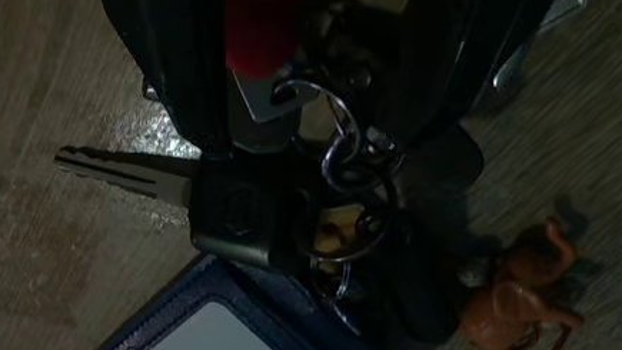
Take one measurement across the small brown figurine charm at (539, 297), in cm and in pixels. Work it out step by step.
Physical size ≈ 2.3 cm
Edge pixels: (495, 267), (580, 325)
Size in pixels = sqrt((580 - 495)^2 + (325 - 267)^2) = 103 px
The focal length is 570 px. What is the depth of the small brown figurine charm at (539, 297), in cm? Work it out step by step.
Depth = focal length * physical size / size in pixels = 570 * 2.3 / 103 = 12.7 cm
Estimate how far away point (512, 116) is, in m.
0.12
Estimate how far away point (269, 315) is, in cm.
15.5
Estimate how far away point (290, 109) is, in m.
0.13
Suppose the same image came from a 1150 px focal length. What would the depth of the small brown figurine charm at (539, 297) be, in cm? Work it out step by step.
Depth = focal length * physical size / size in pixels = 1150 * 2.3 / 103 = 25.7 cm
